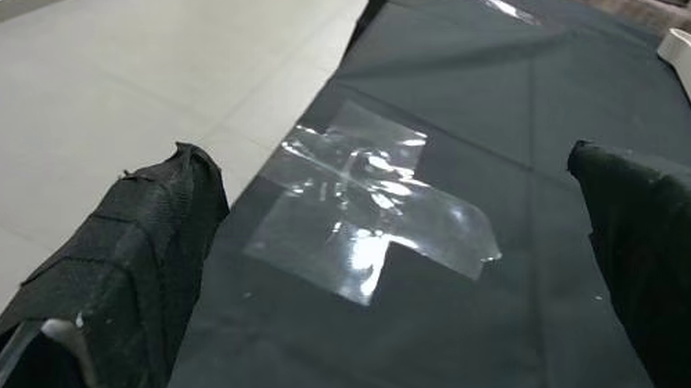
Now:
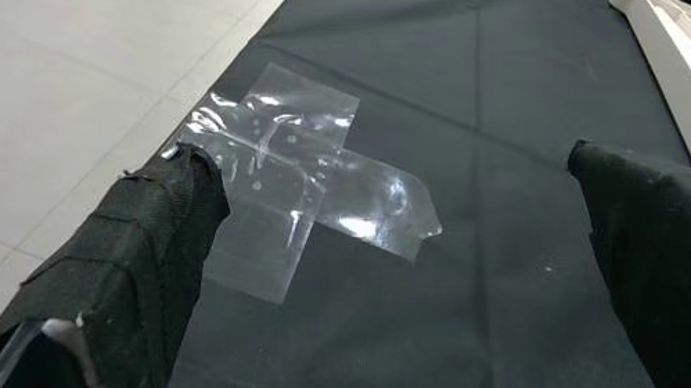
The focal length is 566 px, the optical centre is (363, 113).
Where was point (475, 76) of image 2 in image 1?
[529, 120]
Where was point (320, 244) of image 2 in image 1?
[396, 260]
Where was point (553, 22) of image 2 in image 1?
[602, 72]
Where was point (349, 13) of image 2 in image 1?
[413, 57]
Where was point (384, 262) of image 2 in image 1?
[451, 279]
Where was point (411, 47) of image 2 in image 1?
[470, 91]
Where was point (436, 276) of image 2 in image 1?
[497, 296]
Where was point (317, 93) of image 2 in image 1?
[389, 129]
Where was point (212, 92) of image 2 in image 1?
[299, 124]
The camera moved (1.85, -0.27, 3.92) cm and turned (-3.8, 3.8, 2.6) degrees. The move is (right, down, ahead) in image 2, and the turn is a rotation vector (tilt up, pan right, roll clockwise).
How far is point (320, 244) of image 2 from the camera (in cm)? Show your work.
Match in image 1: (396, 260)
Lens distortion: small
Without the rotation = (396, 260) rotated by (3.8, -3.8, -2.6) degrees = (364, 220)
Disparity in x = 364 - 320 = 44 px
Pixels from centre = 364 - 363 = 1 px
Depth = (focal length * move right - pixels from centre * move ahead) / disparity = (566 * 1.85 - 1 * 3.92) / 44 = (1047.1 - 3.92) / 44 = 1043.18 / 44 = 23.7 cm
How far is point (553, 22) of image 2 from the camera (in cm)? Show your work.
Match in image 1: (602, 72)
Lens distortion: small
Without the rotation = (602, 72) rotated by (3.8, -3.8, -2.6) degrees = (558, 26)
Disparity in x = 558 - 553 = 5 px, too small to triangulate
Estimated depth: about 58.9 cm
